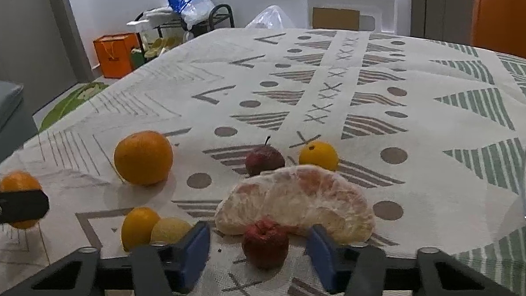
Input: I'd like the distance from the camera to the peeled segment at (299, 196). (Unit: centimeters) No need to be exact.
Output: Its depth is about 18cm.
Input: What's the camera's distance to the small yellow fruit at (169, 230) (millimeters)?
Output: Somewhere near 167mm.
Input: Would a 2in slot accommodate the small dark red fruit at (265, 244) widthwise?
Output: Yes
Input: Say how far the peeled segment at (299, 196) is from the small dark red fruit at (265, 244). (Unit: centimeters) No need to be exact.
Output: About 4cm.
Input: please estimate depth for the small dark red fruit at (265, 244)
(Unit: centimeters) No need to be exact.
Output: Somewhere near 16cm.
